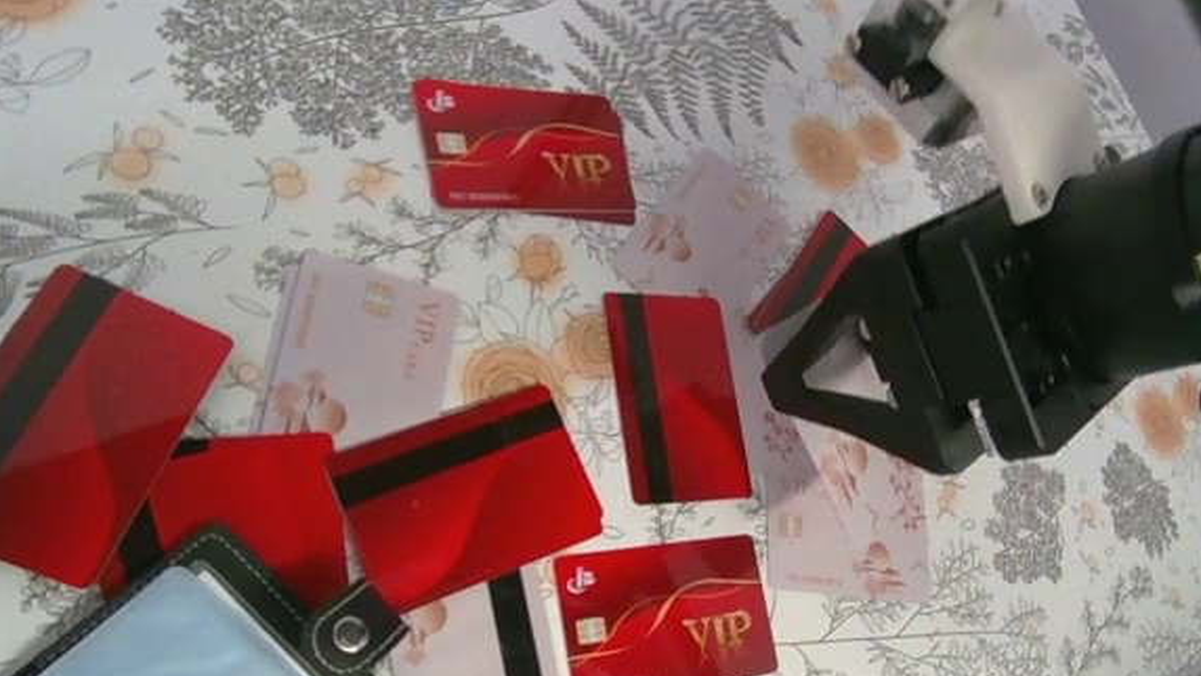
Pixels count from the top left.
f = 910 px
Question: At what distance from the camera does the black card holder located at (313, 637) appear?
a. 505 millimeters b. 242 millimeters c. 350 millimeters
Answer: b.

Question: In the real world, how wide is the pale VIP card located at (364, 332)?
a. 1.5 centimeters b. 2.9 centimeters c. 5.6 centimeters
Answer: c.

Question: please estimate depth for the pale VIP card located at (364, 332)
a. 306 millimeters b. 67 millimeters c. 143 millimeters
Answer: a.

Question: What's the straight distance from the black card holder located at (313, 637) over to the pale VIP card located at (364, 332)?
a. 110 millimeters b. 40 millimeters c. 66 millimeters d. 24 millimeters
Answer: a.

